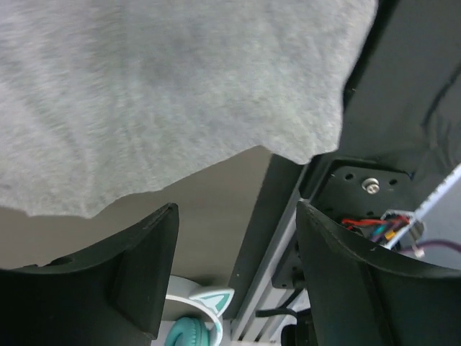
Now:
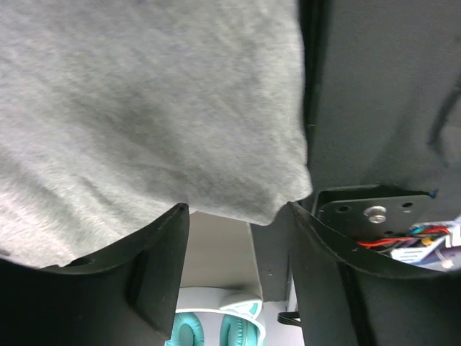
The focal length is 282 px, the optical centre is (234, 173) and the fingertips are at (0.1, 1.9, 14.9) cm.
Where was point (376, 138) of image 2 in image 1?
[390, 112]
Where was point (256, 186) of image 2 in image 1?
[300, 131]
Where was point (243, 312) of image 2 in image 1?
[210, 306]
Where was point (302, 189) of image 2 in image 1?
[334, 141]
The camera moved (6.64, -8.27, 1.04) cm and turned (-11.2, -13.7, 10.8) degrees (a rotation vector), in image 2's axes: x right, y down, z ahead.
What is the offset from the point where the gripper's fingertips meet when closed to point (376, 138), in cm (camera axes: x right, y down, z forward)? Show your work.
In image 1: (390, 112)
Lens distortion: small
Corrected for the turn = (390, 112) rotated by (11.2, 13.7, -10.8) degrees = (488, -13)
Shift in y = -13 − 138 = -151 px
Pixels from centre = -13 − 173 = -186 px
Depth = (focal length × move down − pixels from centre × move ahead) ÷ shift = (282 × (-8.27) − (-186) × 1.04) ÷ (-151) = (-2332.14 − (-193.44)) ÷ (-151) = -2138.7 ÷ (-151) = 14.2 cm
Right of the camera = (x − centre x) × depth ÷ focal length = (376 − 234) × 14.2 ÷ 282 = 7.2 cm
Down from the camera = (y − centre y) × depth ÷ focal length = (138 − 173) × 14.2 ÷ 282 = -1.8 cm
From the fingertips = (right, down, depth) − fingertips = (7.2, -1.8, 14.2) − (0.1, 1.9, 14.9) = (7.1, -3.7, -0.7) cm
Would closing now pinch that exact spot? no
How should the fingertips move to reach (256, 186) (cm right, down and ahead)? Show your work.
In image 1: (300, 131)
Lens distortion: small
Corrected for the turn = (300, 131) rotated by (11.2, 13.7, -10.8) degrees = (366, 45)
Shift in y = 45 − 186 = -141 px
Pixels from centre = 45 − 173 = -128 px
Depth = (focal length × move down − pixels from centre × move ahead) ÷ shift = (282 × (-8.27) − (-128) × 1.04) ÷ (-141) = (-2332.14 − (-133.12)) ÷ (-141) = -2199.02 ÷ (-141) = 15.6 cm
Right of the camera = (x − centre x) × depth ÷ focal length = (256 − 234) × 15.6 ÷ 282 = 1.2 cm
Down from the camera = (y − centre y) × depth ÷ focal length = (186 − 173) × 15.6 ÷ 282 = 0.7 cm
From the fingertips = (right, down, depth) − fingertips = (1.2, 0.7, 15.6) − (0.1, 1.9, 14.9) = (1.1, -1.2, 0.7) cm
Would closing now pinch that exact spot? maybe
